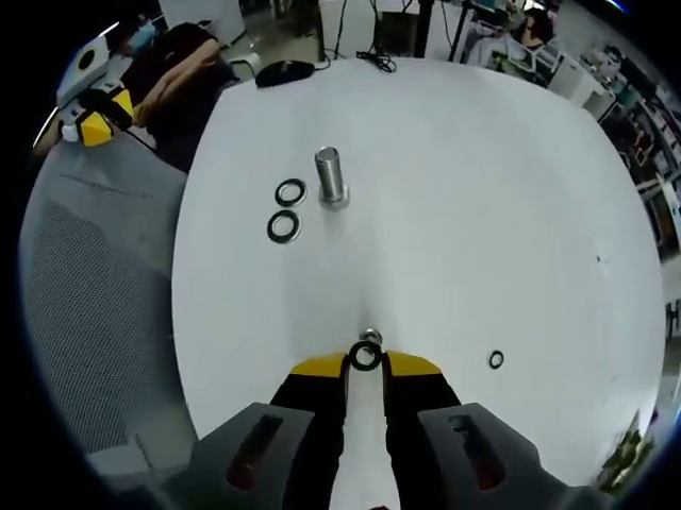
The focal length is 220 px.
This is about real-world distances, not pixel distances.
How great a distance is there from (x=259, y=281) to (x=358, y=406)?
0.149m

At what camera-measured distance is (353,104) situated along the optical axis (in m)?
0.276

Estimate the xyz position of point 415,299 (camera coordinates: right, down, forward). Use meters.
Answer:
(0.052, 0.040, 0.193)

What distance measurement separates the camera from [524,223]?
21.4 centimetres

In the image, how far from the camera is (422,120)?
263 millimetres

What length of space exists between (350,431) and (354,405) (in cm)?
3.0

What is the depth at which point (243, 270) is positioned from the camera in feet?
0.673

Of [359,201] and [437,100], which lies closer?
[359,201]

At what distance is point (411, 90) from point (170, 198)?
1.321 feet

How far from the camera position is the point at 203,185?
24.3 centimetres

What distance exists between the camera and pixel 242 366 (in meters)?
0.177

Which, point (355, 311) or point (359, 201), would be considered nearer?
point (355, 311)

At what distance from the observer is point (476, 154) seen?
0.801 feet

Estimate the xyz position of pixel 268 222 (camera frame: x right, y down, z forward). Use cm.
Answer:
(-9.0, -3.2, 21.8)

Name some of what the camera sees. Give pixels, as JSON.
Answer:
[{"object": "threaded stud", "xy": [369, 338]}]

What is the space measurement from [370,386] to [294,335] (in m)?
0.081

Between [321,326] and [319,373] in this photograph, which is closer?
[319,373]

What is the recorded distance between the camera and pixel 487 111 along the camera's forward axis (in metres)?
0.278
